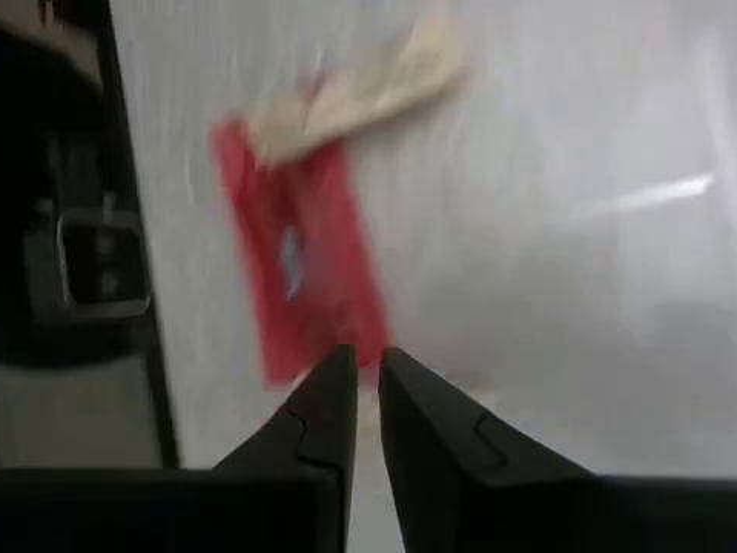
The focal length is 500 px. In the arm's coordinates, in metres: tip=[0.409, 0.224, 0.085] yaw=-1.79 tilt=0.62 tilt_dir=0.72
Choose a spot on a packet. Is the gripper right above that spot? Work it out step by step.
Packet: pixel (300, 268)
Where the gripper would land: (463, 328)
Error right in the image ~ -0.061 m
Error up in the image ~ 0.021 m
Image right, in the arm's axes = (cos(yaw), sin(yaw)) = (cos(-1.79), sin(-1.79)) = (-0.217, -0.976)
Image up, in the arm's axes = (-sin(yaw), cos(yaw)) = (0.976, -0.217)
Move = error right * image right + error up * image up = -0.061 * (-0.217, -0.976) + 0.021 * (0.976, -0.217) = (0.034, 0.055) m
New position = tip + move = (0.409, 0.224) + (0.034, 0.055) = (0.443, 0.279) m
Length of the move = sqrt(0.034**2 + 0.055**2) = 0.065 m
Lined up (within 0.02 m)? 0.065 >= 0.02, so no
